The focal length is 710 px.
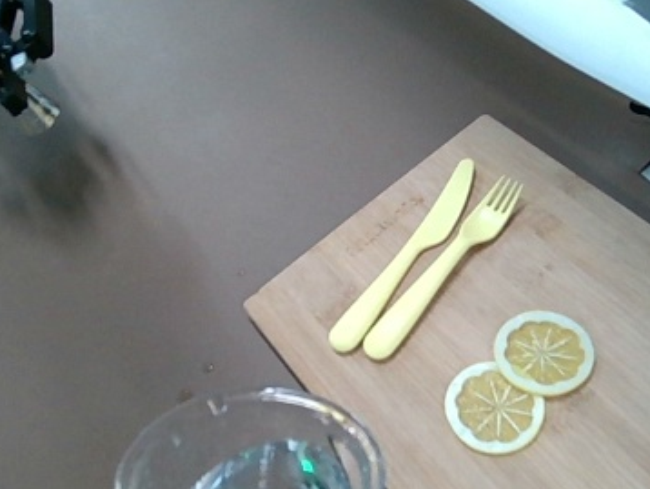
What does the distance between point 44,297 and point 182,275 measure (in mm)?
132

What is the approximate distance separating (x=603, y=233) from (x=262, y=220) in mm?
261

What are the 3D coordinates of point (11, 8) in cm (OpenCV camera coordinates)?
(-22.2, -16.7, 50.3)

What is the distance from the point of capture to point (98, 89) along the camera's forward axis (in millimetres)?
742

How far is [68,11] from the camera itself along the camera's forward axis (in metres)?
0.846

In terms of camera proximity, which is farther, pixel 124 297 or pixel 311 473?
pixel 124 297

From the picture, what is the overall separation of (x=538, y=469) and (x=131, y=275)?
358 millimetres

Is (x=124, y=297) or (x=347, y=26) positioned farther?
(x=347, y=26)

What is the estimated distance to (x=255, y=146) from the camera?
0.629m

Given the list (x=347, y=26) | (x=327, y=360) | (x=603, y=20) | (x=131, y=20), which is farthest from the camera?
(x=131, y=20)

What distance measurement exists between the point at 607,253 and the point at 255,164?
30.1cm

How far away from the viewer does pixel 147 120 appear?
0.693 metres

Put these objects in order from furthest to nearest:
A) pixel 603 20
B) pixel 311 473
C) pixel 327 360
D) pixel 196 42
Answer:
pixel 196 42 → pixel 603 20 → pixel 327 360 → pixel 311 473

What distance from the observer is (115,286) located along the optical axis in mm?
585

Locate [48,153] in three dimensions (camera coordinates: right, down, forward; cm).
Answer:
(-28.0, -9.1, 70.9)

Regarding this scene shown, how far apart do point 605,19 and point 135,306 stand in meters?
0.455

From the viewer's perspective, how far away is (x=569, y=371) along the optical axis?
1.364 ft

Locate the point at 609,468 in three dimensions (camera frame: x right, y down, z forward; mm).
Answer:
(158, 124, 385)

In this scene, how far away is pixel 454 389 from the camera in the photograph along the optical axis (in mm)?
431

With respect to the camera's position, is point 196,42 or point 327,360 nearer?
point 327,360

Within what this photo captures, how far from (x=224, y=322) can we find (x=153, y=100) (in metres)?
0.282

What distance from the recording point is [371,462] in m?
0.150

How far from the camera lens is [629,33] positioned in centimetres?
58.2
